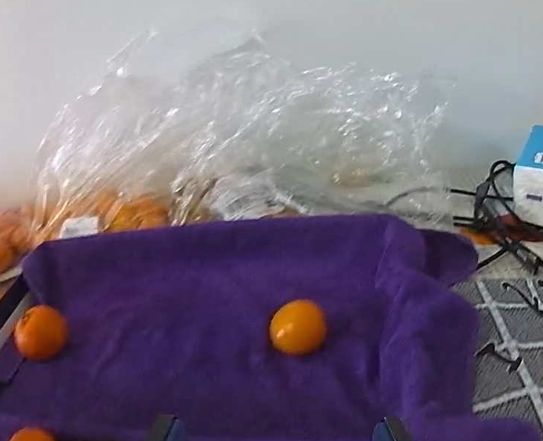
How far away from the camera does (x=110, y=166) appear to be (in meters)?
0.46

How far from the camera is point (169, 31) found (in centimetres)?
45.1

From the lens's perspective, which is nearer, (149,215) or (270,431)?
(270,431)

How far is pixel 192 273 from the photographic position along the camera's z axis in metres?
0.38

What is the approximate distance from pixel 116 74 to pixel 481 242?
345mm

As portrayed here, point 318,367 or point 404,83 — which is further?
point 404,83

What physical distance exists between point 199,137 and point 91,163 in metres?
0.12

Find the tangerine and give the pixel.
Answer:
(42, 332)

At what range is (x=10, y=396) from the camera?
11.01 inches

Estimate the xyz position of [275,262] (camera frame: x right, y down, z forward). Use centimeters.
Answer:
(0.3, 3.3, 36.3)

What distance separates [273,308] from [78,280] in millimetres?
193

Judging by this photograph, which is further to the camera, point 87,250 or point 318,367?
point 87,250

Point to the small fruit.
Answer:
(298, 327)

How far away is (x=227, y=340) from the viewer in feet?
0.98

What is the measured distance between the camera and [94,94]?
0.40 meters

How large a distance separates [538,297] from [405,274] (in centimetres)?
11.4

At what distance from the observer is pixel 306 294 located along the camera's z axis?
329 mm

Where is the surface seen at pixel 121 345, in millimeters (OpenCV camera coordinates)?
(-109, 88, 310)

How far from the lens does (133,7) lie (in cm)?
43.8
